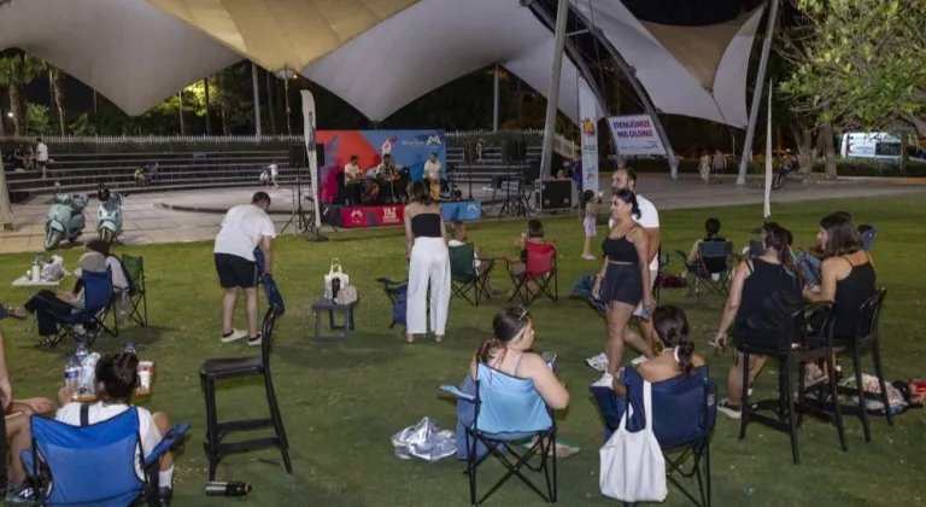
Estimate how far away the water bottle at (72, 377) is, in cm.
497.3
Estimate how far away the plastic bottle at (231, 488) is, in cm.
491.0
